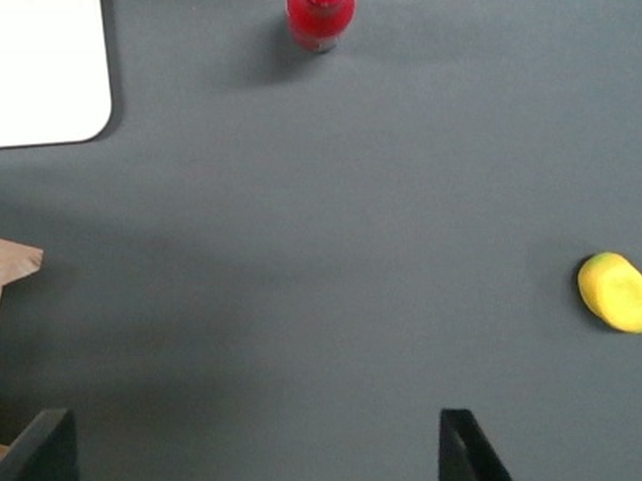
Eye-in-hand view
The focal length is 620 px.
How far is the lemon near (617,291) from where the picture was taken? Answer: Around 594 mm
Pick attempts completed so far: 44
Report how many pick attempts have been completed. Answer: 44 pick attempts
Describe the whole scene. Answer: A mostly empty grey surface is seen from above, with a white rounded-corner object at the top left, a red object at the top edge and a yellow fruit on the right. Part of a brown item shows at the left edge, and two dark gripper fingers reach in from the bottom.
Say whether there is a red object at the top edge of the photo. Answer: Yes, there is.
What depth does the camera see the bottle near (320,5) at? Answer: Around 409 mm
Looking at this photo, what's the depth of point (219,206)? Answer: Around 600 mm
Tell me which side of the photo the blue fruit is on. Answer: The fruit is yellow, and it's on the right.
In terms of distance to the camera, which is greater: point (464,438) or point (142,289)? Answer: Point (142,289)
